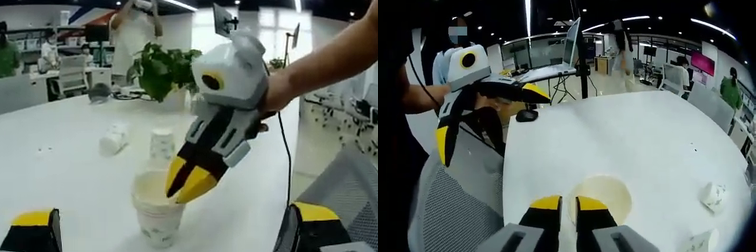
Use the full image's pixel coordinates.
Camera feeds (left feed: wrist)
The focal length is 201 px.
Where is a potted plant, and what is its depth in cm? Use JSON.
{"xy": [167, 73], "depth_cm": 80.4}
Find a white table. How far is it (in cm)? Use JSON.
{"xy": [8, 173], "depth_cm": 36.2}
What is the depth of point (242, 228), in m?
0.285
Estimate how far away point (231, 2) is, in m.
4.891
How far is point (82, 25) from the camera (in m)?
5.154
